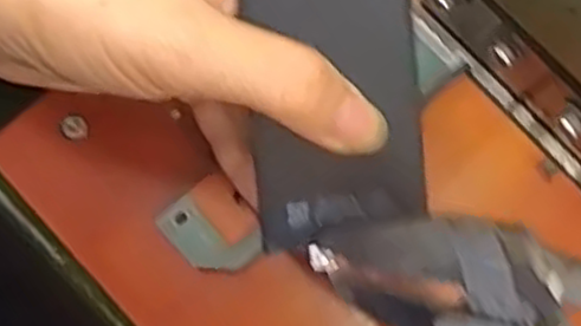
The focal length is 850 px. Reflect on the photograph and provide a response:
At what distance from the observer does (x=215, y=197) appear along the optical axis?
283 mm

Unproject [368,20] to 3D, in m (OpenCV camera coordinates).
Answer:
(0.020, -0.036, 0.211)

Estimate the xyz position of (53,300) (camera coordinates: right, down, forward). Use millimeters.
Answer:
(-154, 89, 575)

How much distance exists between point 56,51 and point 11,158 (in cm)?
10.8

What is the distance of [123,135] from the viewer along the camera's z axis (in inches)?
11.73

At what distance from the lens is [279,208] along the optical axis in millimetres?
221

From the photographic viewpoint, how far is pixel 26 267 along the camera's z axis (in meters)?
0.576

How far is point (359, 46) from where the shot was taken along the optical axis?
213 mm

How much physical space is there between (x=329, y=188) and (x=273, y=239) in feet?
0.064

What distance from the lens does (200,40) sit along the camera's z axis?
0.192 metres

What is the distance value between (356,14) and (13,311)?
16.97 inches

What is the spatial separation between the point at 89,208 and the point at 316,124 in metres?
0.120

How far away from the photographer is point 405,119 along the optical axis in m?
0.217

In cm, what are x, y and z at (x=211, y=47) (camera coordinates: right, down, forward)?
(-1.8, -2.6, 19.2)

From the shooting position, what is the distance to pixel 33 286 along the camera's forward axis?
575mm

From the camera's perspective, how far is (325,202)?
22.2 cm

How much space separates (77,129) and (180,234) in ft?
0.175

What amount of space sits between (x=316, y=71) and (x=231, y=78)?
2.0 cm
